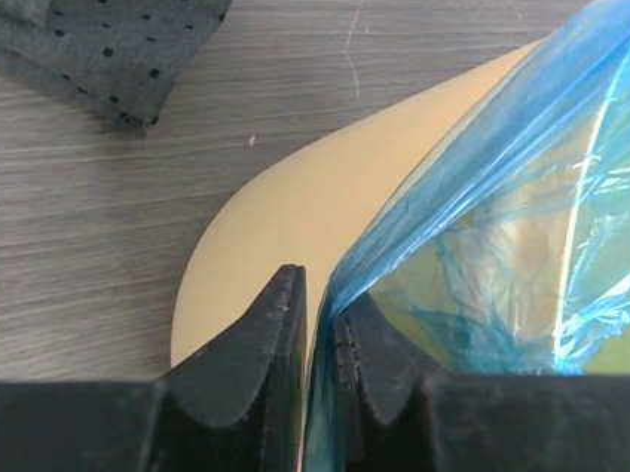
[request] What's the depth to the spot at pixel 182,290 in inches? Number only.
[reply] 12.5
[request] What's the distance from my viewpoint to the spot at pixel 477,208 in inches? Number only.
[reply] 4.9
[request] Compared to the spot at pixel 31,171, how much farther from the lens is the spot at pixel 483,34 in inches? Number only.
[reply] 6.1
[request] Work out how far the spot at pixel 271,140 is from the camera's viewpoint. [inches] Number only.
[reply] 14.1
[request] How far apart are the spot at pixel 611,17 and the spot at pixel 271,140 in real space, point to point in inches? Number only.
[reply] 9.6
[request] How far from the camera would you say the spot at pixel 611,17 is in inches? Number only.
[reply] 5.1
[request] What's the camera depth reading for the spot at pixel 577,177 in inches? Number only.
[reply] 4.6
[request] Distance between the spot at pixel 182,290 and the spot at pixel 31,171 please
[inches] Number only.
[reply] 3.5
